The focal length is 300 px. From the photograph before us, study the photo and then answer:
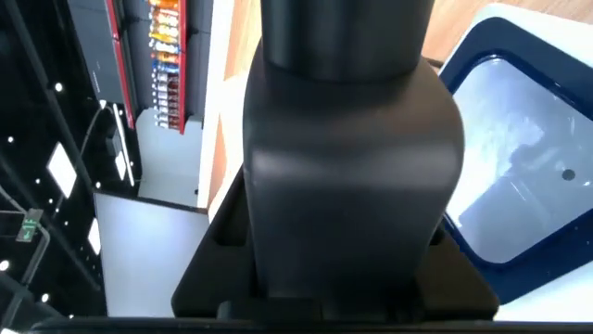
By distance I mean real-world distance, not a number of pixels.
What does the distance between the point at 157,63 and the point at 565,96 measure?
2.537 m

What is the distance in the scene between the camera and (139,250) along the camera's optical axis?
72.4 cm

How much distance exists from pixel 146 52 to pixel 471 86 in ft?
8.377

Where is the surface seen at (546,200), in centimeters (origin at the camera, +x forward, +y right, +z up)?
(10.9, 9.1, -1.2)

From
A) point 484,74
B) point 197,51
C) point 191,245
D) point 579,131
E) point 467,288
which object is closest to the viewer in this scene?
point 467,288

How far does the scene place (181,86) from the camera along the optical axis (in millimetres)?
2341

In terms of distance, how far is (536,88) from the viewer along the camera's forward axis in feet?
0.366

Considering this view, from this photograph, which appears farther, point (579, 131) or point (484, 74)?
point (484, 74)

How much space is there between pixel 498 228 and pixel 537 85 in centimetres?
5.8

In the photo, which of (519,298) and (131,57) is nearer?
(519,298)

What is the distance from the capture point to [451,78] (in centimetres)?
14.6

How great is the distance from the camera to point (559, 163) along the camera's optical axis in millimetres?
106

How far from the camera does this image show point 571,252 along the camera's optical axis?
0.333ft

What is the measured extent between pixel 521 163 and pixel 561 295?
48mm

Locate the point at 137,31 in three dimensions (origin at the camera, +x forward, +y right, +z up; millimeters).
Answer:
(2136, -1112, 957)

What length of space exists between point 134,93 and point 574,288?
9.359 feet

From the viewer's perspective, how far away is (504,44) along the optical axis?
121mm

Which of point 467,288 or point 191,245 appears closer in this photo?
point 467,288

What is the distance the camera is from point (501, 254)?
0.404ft

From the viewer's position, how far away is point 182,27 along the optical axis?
2008 mm

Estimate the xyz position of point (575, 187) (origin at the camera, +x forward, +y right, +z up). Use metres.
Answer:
(0.101, 0.094, -0.007)

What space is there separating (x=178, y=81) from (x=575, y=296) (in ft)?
8.351

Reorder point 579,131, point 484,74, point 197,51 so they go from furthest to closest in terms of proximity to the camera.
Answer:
point 197,51, point 484,74, point 579,131
